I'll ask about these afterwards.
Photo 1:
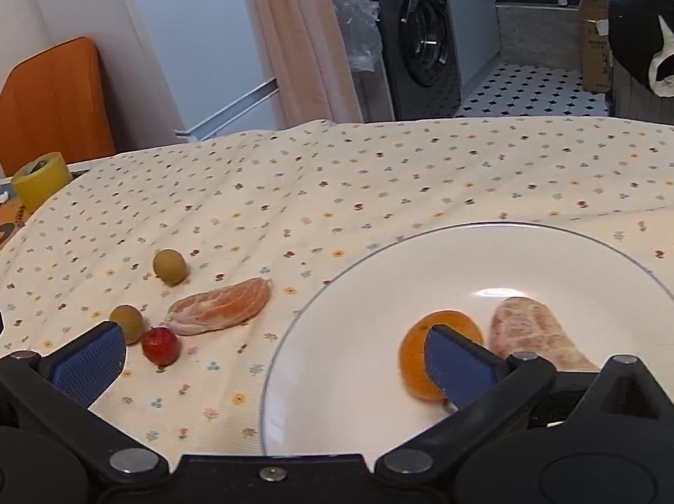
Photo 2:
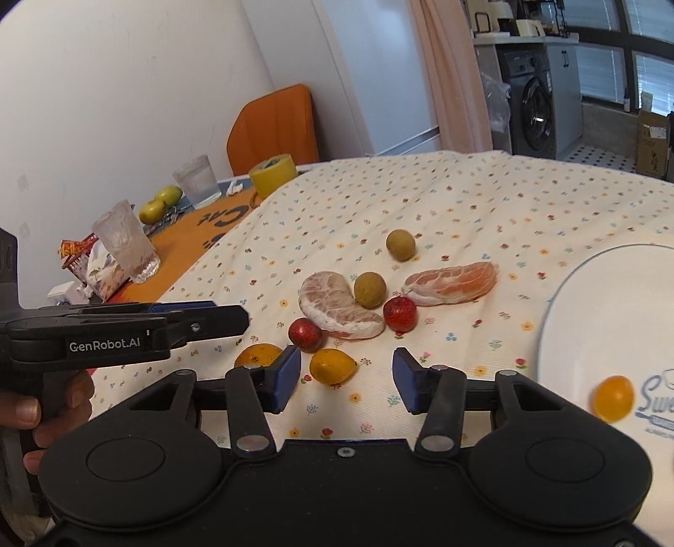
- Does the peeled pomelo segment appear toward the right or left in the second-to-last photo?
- left
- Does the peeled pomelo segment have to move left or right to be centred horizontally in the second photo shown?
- left
